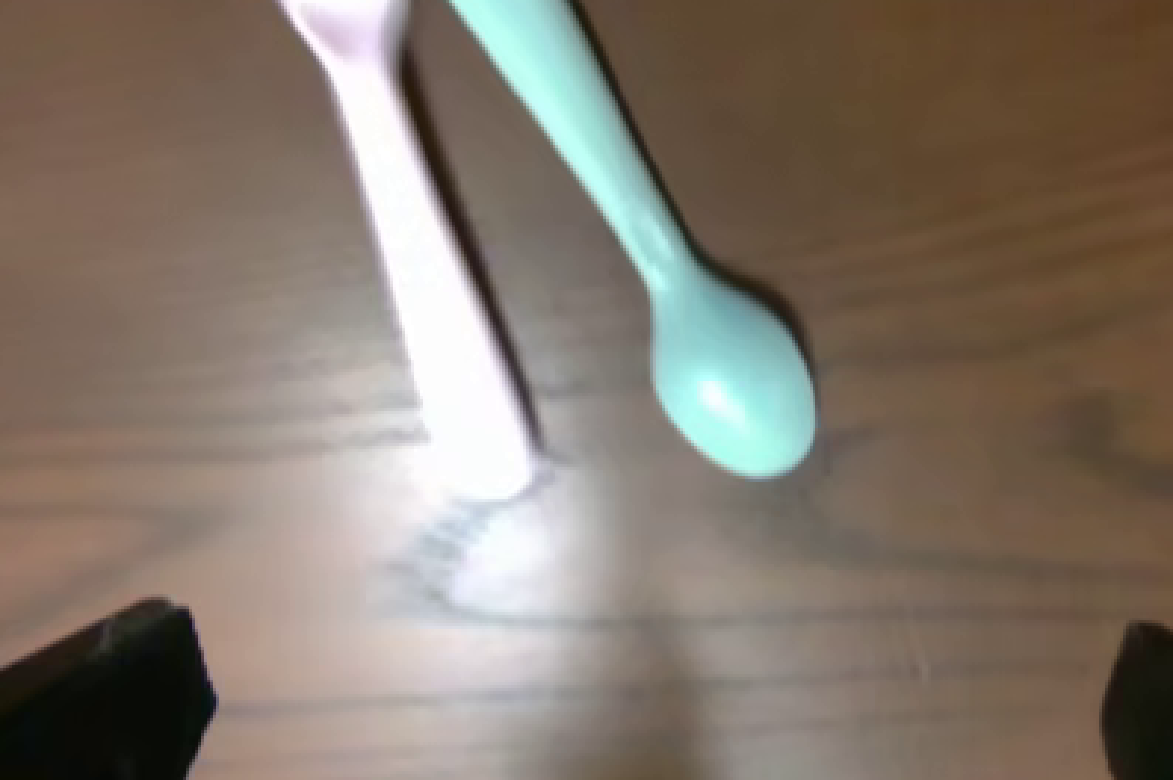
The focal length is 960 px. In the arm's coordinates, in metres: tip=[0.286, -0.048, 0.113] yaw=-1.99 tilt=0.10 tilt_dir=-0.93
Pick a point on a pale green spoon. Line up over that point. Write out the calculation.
Pale green spoon: pixel (725, 356)
Where the gripper would land: (616, 303)
Offset right in the picture ≈ 0.025 m
Offset up in the picture ≈ -0.011 m
Picture right, in the arm's axes = (cos(yaw), sin(yaw)) = (cos(-1.99), sin(-1.99)) = (-0.407, -0.913)
Picture up, in the arm's axes = (-sin(yaw), cos(yaw)) = (0.913, -0.407)
Move = offset right · picture right + offset up · picture up = 0.025 · (-0.407, -0.913) + (-0.011) · (0.913, -0.407) = (-0.020, -0.018) m
New position = tip + move = (0.286, -0.048) + (-0.020, -0.018) = (0.266, -0.066) m
Distance to move = √((-0.020)² + (-0.018)²) = 0.027 m
Already lined up (within 0.02 m)? 0.027 ≥ 0.02, so no
